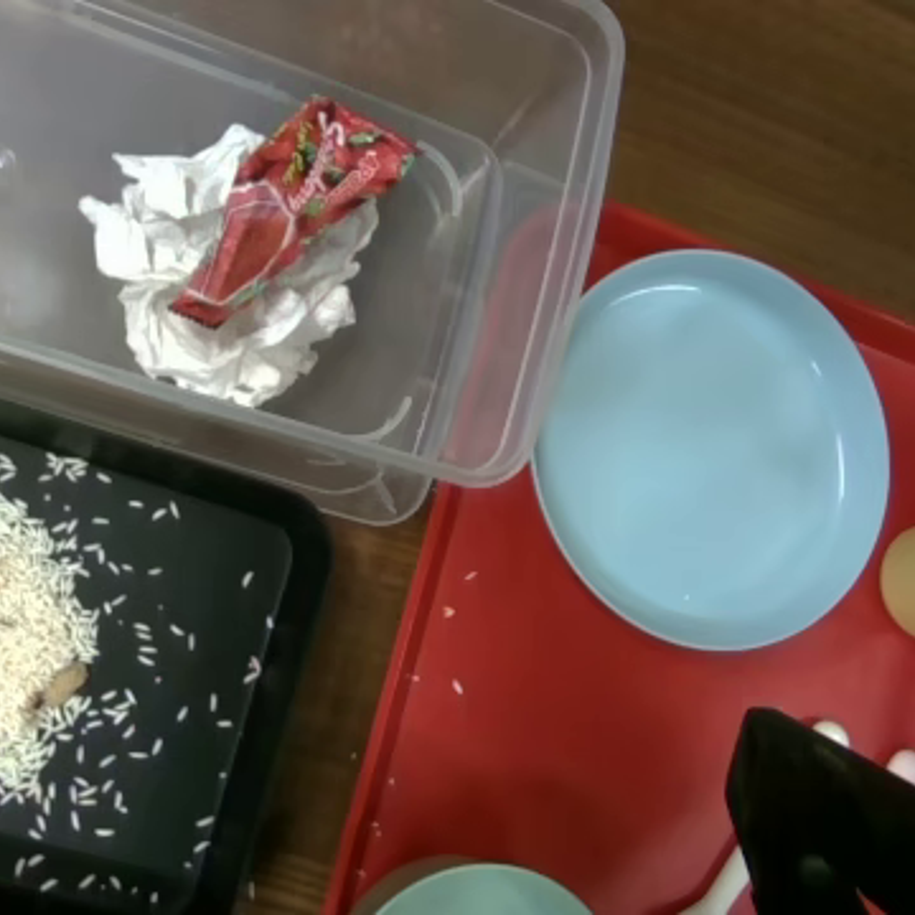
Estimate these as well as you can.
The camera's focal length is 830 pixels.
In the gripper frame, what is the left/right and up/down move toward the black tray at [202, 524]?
You'd move 5.6 centimetres to the left and 10.3 centimetres down.
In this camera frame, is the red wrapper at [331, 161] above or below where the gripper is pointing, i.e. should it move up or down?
The gripper should go up.
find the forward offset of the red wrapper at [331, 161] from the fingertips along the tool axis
29.4 centimetres in the pointing direction.
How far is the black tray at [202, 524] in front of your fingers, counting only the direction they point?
Approximately 22.6 centimetres.
